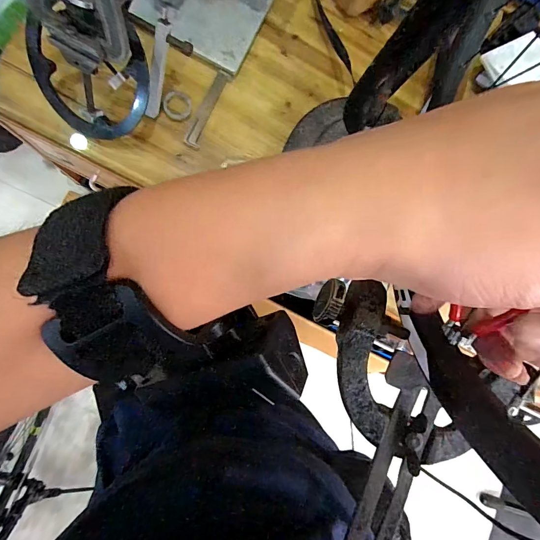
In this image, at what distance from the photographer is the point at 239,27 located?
0.559 m

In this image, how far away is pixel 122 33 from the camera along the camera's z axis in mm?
388

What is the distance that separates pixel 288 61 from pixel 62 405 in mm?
1292

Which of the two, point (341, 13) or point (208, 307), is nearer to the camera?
point (208, 307)

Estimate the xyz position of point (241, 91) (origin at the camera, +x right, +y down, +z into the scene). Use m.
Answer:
(-0.048, -0.293, 0.566)

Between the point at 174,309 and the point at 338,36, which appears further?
the point at 338,36

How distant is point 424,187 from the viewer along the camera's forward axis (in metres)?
0.111

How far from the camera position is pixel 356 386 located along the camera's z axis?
0.662 feet

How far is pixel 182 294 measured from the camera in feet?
0.339

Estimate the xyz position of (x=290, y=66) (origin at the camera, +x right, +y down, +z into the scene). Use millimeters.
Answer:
(35, -344, 583)

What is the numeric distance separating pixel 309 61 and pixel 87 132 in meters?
0.380

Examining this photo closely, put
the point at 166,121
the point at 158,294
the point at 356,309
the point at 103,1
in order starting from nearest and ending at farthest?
the point at 158,294 < the point at 356,309 < the point at 103,1 < the point at 166,121

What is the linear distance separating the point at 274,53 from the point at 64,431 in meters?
1.374

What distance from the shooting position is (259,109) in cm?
57.6

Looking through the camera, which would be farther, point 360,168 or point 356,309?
point 356,309

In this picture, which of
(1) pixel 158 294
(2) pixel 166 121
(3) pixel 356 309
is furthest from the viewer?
(2) pixel 166 121

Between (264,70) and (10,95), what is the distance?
0.397 meters

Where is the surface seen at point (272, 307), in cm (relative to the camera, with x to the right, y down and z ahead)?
(0.1, 1.6, 14.7)

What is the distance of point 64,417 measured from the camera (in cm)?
122.8

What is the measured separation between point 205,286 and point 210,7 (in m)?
0.621

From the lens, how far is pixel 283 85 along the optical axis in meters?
0.583

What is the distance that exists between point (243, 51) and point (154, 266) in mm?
589

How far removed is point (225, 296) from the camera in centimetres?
11.5
